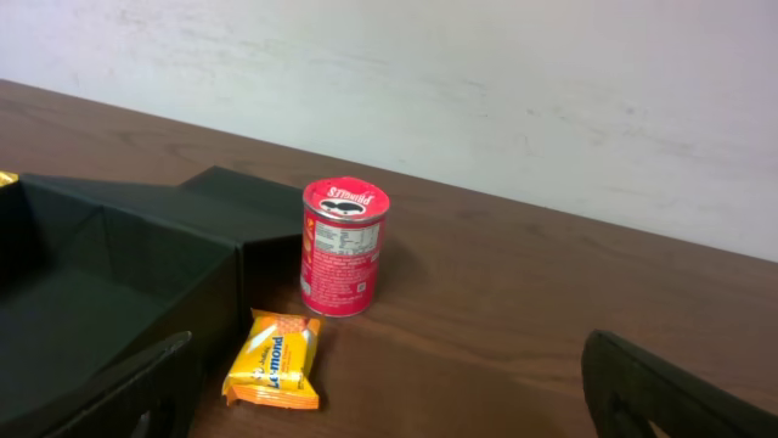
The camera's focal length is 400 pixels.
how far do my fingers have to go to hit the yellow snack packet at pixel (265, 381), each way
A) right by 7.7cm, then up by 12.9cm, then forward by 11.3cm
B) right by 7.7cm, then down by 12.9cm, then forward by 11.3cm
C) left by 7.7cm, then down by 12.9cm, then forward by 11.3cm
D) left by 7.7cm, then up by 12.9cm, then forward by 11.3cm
C

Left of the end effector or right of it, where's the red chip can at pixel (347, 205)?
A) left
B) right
A

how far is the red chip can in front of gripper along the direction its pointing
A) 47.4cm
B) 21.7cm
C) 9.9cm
B

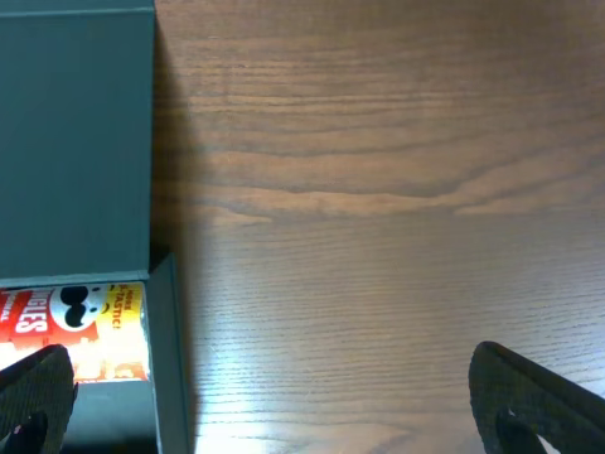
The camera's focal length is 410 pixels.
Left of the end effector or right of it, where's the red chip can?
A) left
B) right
A

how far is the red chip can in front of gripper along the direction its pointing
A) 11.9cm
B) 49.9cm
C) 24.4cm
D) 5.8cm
A

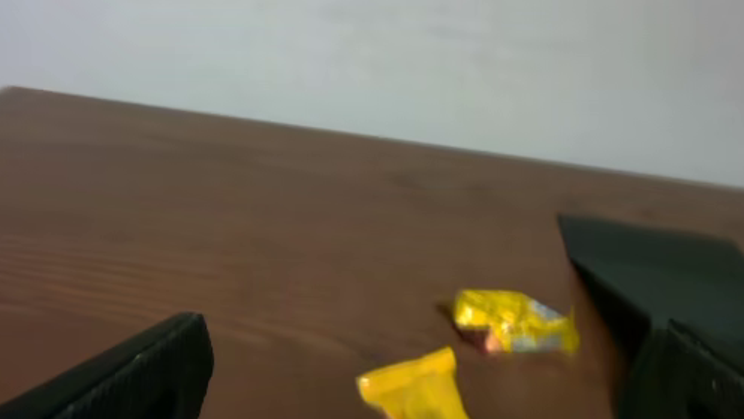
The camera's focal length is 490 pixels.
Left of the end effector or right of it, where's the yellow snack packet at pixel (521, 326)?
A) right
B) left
A

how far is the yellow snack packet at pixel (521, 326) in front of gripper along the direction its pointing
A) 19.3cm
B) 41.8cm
A

